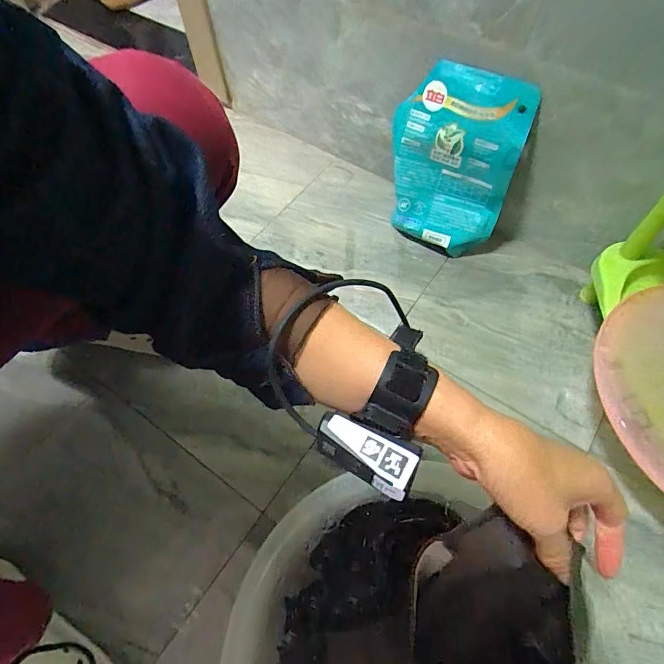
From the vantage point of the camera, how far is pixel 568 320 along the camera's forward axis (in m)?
0.642

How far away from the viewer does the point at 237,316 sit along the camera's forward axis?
0.933 feet

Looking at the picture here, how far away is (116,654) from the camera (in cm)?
44.7

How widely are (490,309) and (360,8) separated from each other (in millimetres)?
478

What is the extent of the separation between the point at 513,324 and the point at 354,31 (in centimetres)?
50.3

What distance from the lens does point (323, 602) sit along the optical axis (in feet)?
1.280

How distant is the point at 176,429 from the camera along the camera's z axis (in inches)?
22.46

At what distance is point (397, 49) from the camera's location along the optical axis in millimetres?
624

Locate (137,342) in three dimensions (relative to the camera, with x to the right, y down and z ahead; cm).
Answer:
(-27.8, 1.5, 59.5)

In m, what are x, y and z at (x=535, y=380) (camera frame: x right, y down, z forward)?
(0.291, 0.069, 0.596)

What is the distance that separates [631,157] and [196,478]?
69.3cm

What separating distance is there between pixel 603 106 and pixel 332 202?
17.21 inches

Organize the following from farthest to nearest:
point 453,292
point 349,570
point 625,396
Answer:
point 453,292 > point 625,396 > point 349,570

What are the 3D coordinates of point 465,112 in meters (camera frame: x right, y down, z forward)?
(0.181, -0.298, 0.565)

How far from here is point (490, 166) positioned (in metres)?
0.595

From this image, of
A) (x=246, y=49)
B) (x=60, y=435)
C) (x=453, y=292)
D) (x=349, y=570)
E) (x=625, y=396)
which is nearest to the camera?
(x=349, y=570)

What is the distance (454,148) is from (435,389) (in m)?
0.456

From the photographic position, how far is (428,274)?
0.697 metres

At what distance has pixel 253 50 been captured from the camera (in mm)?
795

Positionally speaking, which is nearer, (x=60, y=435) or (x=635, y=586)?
(x=635, y=586)

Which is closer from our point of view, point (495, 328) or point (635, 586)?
point (635, 586)

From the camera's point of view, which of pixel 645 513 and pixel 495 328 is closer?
pixel 645 513

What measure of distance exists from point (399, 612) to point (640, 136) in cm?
59.9
